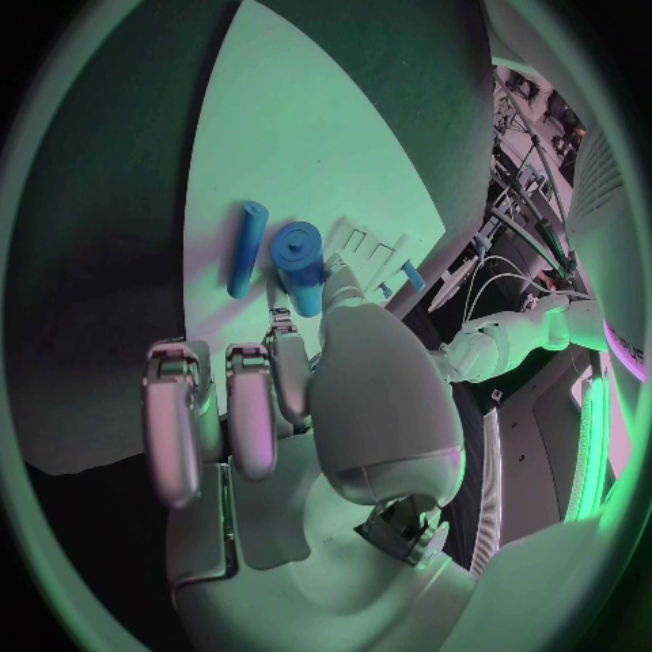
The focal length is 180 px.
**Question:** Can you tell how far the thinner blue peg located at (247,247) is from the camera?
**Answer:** Roughly 8.9 cm from the viewpoint.

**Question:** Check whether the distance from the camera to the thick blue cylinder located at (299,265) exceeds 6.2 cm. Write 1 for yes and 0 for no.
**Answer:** 1

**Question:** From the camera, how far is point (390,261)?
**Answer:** The camera is 22.9 cm from point (390,261).

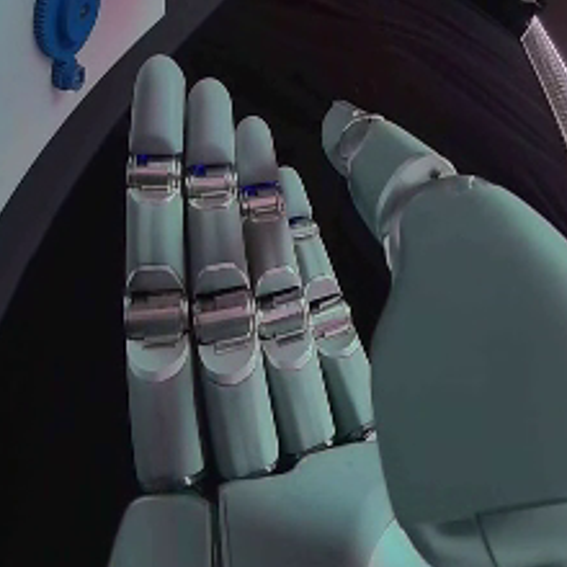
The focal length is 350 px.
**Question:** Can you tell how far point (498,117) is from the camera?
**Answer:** Roughly 149.1 cm from the viewpoint.

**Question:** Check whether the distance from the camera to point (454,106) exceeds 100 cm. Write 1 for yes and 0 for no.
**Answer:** 1

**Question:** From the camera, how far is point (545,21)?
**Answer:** The camera is 206.4 cm from point (545,21).

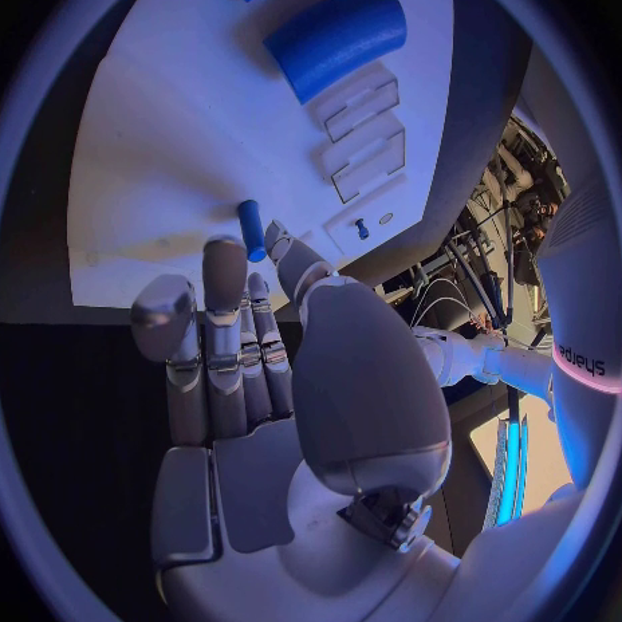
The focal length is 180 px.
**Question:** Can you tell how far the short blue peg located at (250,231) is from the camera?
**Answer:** Roughly 11.9 cm from the viewpoint.

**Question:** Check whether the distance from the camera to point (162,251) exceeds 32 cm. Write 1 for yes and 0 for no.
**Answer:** 0

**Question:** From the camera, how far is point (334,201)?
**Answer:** The camera is 18.2 cm from point (334,201).

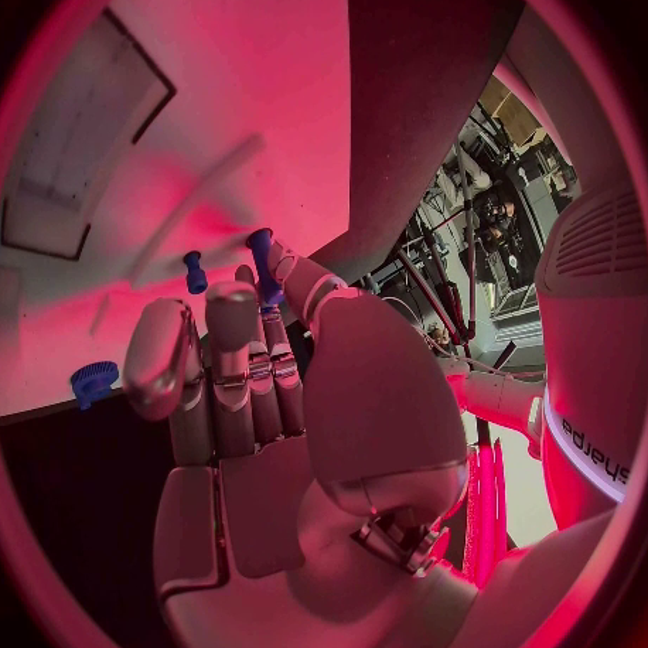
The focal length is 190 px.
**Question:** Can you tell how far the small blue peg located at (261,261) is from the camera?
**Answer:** Roughly 12.2 cm from the viewpoint.

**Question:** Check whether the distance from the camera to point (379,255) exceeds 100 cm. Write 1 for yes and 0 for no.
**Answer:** 0

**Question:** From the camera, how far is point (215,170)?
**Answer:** The camera is 7.1 cm from point (215,170).

